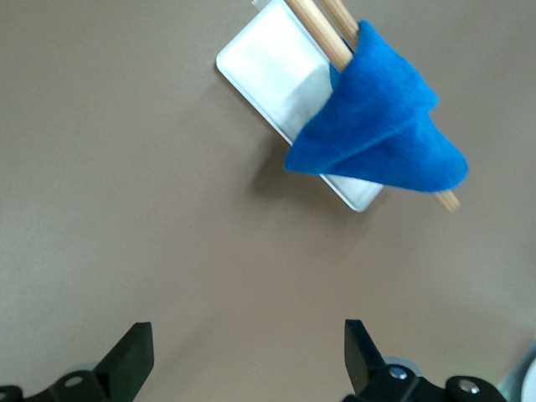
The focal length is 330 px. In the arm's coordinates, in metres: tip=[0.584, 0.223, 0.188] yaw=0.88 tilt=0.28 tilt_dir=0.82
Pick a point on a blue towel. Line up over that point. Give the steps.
Blue towel: pixel (373, 133)
Spot straight below the gripper: (210, 244)
Error right in the image ≈ 0.110 m
Error up in the image ≈ 0.105 m
Image right, in the arm's axes = (cos(yaw), sin(yaw)) = (cos(0.88), sin(0.88)) = (0.637, 0.771)
Image up, in the arm's axes = (-sin(yaw), cos(yaw)) = (-0.771, 0.637)
Move = error right × image right + error up × image up = 0.110 × (0.637, 0.771) + 0.105 × (-0.771, 0.637) = (-0.011, 0.152) m
New position = tip + move = (0.584, 0.223) + (-0.011, 0.152) = (0.573, 0.375) m
Distance to move = √((-0.011)² + 0.152²) = 0.152 m
Lined up before the move (within 0.02 m)? 0.152 ≥ 0.02, so no
